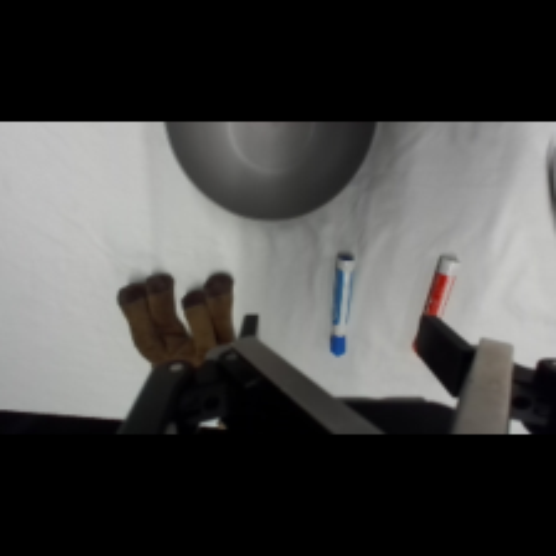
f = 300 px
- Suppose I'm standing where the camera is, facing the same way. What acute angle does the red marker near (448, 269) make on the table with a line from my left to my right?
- 84°
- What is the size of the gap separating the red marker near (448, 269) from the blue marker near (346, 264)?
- 8.7 centimetres
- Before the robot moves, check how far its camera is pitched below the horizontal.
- 71°
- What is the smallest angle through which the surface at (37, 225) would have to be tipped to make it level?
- 0°
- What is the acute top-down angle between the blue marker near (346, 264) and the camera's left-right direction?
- 90°
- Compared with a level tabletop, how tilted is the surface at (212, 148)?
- 50°
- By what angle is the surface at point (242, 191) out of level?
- 59°
